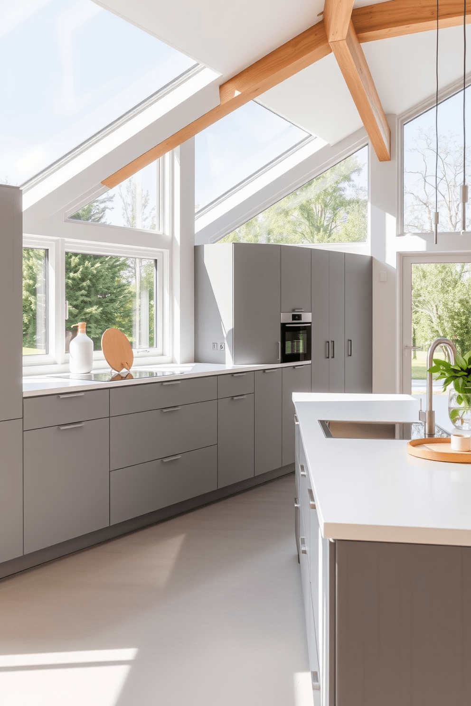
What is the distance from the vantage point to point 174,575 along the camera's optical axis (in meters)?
3.13

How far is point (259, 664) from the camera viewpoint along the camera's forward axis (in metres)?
2.31

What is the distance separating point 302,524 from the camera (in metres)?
2.73

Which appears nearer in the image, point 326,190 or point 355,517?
point 355,517

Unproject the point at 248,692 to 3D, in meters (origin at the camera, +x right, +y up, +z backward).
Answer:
(0.04, -1.12, -2.14)

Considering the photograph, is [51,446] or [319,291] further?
[319,291]

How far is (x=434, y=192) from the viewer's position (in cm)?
634

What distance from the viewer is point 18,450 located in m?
3.07

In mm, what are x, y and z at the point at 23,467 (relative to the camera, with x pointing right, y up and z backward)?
(-1014, -550, -3096)

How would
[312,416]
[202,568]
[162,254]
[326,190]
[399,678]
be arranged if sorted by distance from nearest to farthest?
1. [399,678]
2. [312,416]
3. [202,568]
4. [162,254]
5. [326,190]

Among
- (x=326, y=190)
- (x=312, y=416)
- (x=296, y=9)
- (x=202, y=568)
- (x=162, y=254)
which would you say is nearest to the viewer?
(x=312, y=416)

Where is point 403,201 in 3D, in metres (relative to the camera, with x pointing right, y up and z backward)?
(1.67, 1.50, -6.40)

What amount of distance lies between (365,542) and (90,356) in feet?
10.1

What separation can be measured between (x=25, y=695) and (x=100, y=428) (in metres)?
1.56

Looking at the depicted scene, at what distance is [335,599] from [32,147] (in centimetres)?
325

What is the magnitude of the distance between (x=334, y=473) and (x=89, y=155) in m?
3.14

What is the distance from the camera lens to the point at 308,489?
205 cm

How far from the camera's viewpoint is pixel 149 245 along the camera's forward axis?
16.4 feet

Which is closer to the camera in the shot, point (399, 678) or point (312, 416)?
point (399, 678)

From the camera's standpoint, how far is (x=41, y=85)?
11.4ft

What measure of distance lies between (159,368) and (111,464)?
1.27 metres

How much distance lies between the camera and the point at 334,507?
1.39 meters

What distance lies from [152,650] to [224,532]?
138cm
